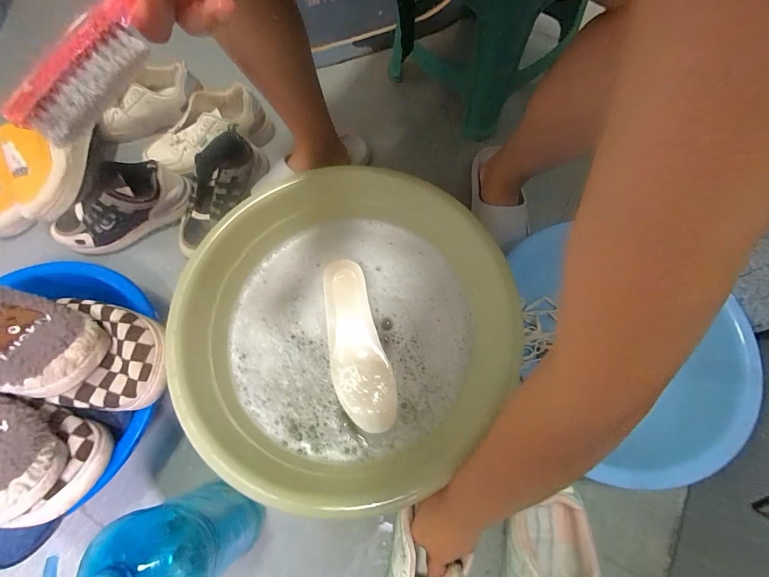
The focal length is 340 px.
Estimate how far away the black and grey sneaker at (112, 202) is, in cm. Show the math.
Opposite edges: (59, 217), (182, 216)
Real size across the line of sight: about 21.7 cm
Size in pixels = sqrt((182 - 59)^2 + (217 - 216)^2) = 123 px
Distance from the camera = focal length * real size / size in pixels = 340 * 21.7 / 123 = 60.0 cm
